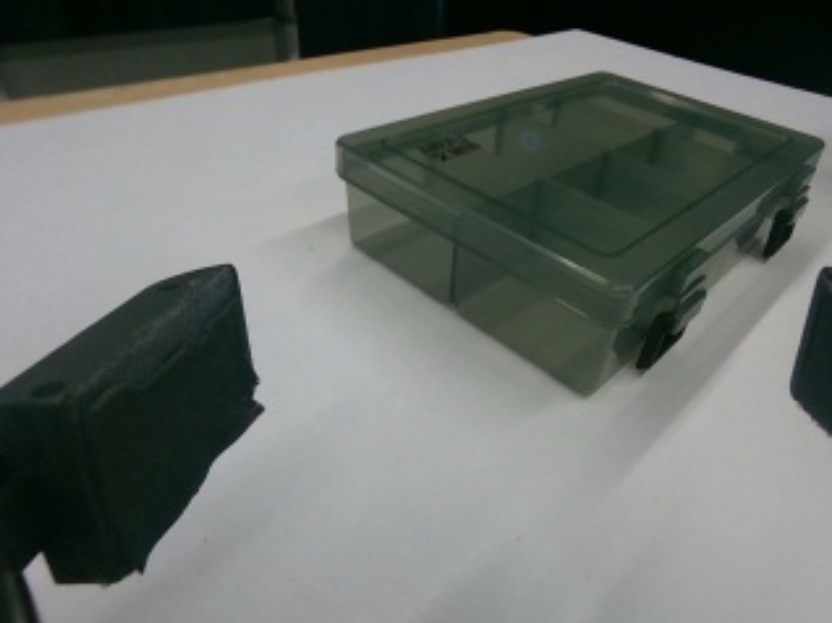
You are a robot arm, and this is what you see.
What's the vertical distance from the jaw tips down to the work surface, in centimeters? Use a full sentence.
The tool tip's height over the work surface is 7.1 centimetres.

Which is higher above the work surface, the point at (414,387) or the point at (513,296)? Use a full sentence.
The one that's higher is the point at (513,296).

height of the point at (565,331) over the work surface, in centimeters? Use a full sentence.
Measured up from the work surface, the point at (565,331) is at 2.1 centimetres.

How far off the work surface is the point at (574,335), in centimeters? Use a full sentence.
Measured up from the work surface, the point at (574,335) is at 2.2 centimetres.

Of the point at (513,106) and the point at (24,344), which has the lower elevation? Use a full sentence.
The one that's lower is the point at (24,344).

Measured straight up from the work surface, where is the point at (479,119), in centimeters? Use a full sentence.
Relative to the work surface, the height of the point at (479,119) is 4.0 centimetres.

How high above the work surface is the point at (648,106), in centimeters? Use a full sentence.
Relative to the work surface, the height of the point at (648,106) is 4.0 centimetres.

